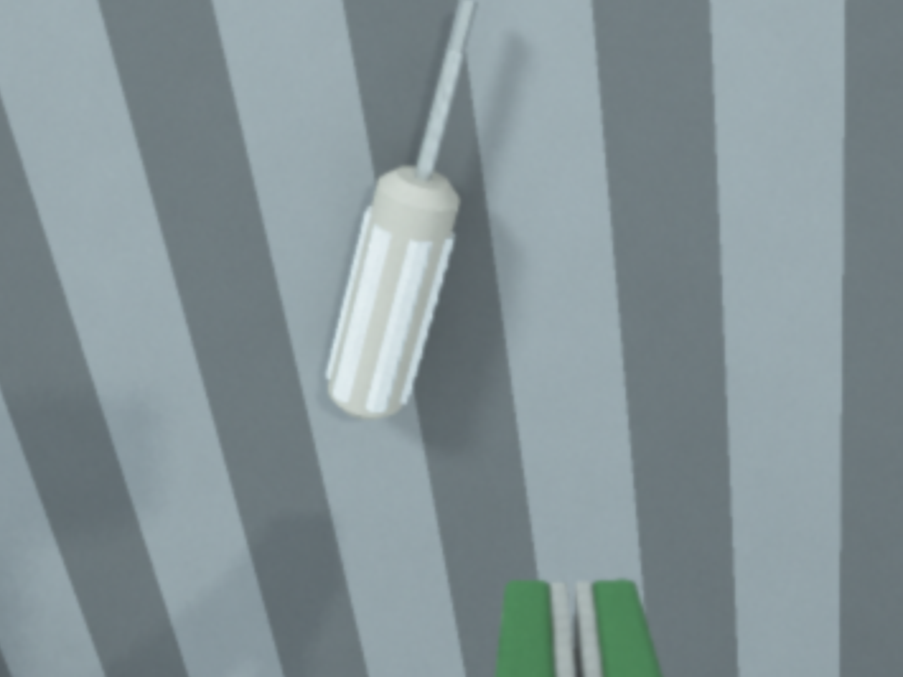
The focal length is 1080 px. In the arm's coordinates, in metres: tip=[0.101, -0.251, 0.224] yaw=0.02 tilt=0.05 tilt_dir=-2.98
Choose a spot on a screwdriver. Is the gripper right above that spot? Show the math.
Screwdriver: pixel (400, 265)
Where the gripper would land: (562, 206)
Offset right in the image: about -0.032 m
Offset up in the image: about -0.006 m
Image right, in the arm's axes = (cos(yaw), sin(yaw)) = (cos(0.02), sin(0.02)) = (1.000, 0.020)
Image up, in the arm's axes = (-sin(yaw), cos(yaw)) = (-0.020, 1.000)
Move = offset right * image right + offset up * image up = -0.032 * (1.000, 0.020) + (-0.006) * (-0.020, 1.000) = (-0.032, -0.007) m
Goal = tip + move = (0.101, -0.251) + (-0.032, -0.007) = (0.069, -0.258) m
Distance to move = sqrt((-0.032)^2 + (-0.007)^2) = 0.033 m
Lined up (within 0.02 m)? 0.033 >= 0.02, so no
